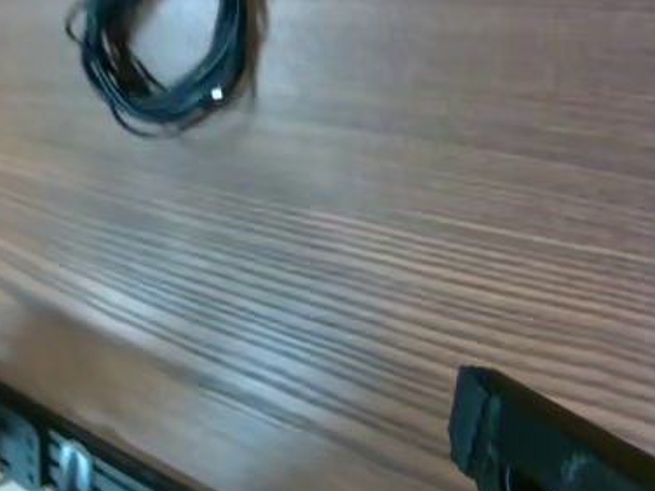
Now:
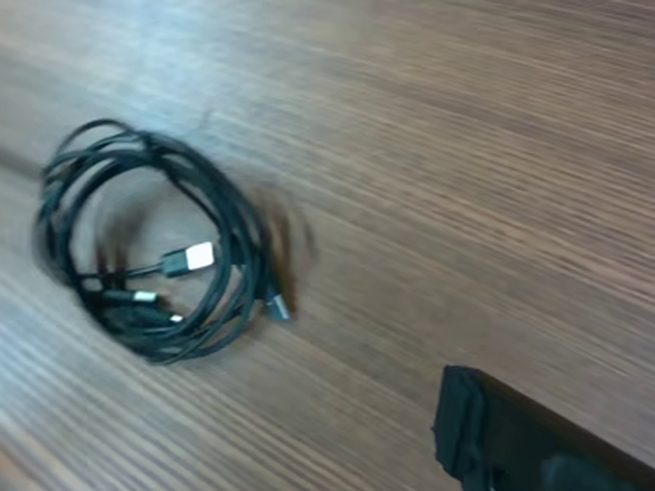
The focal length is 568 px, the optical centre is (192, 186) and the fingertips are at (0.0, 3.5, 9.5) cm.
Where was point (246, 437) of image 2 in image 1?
[269, 223]
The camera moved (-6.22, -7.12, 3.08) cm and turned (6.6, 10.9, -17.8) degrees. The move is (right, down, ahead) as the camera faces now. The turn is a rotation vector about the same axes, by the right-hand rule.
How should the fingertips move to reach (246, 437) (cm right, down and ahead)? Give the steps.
In image 1: (269, 223)
Lens distortion: small
Without the rotation = (269, 223) rotated by (-6.6, -10.9, 17.8) degrees = (137, 294)
Parallax in y = 294 - 437 = -143 px
Pixels from centre = 294 - 186 = 108 px
Depth = (focal length * move down - pixels from centre * move ahead) / parallax = (568 * (-7.12) - 108 * 3.08) / (-143) = (-4044.16 - 332.64) / (-143) = -4376.8 / (-143) = 30.6 cm
Right of the camera ≈ 2.9 cm
Down from the camera ≈ 13.7 cm
Offset = (right, down, depth) - fingertips = (2.9, 13.7, 30.6) - (0.0, 3.5, 9.5) = (2.9, 10.2, 21.1) cm
If I closed now, would that point be between the fingertips? no
